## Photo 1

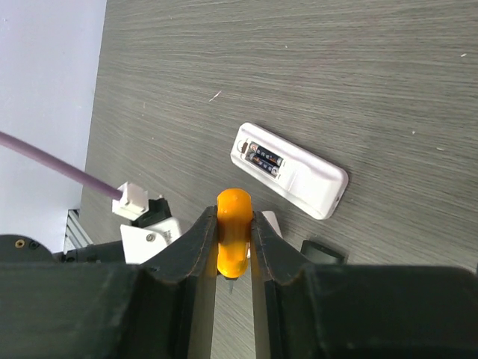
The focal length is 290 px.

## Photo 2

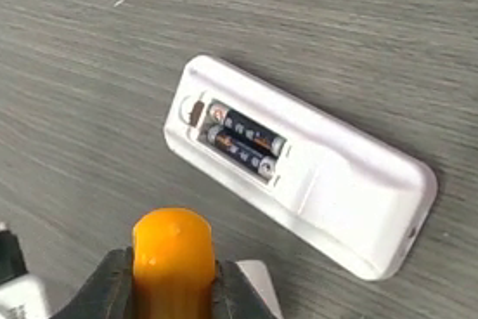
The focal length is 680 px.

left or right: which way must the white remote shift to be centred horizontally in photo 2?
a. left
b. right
a.
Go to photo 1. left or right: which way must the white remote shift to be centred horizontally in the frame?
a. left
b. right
a.
